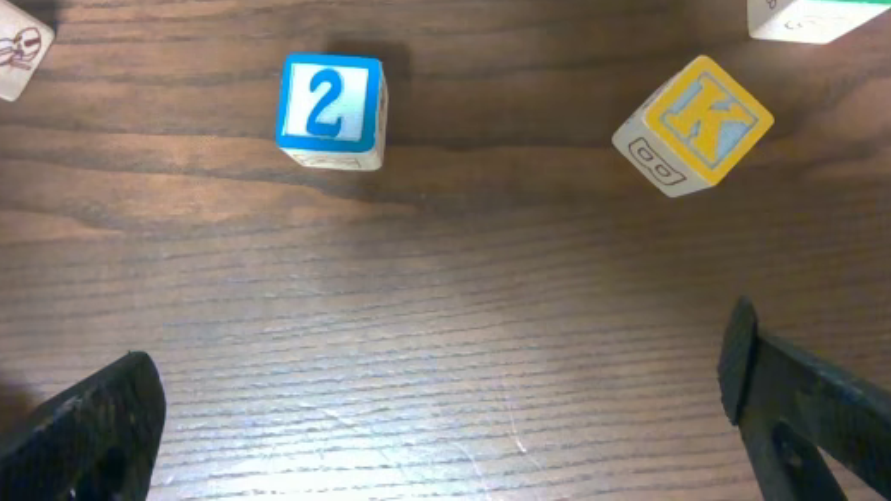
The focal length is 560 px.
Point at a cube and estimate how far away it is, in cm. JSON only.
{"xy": [331, 117], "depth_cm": 16.6}
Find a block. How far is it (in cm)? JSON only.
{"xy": [701, 122], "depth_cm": 16.7}
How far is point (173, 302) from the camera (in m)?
0.188
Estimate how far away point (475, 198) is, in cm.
19.4
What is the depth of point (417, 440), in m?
0.183
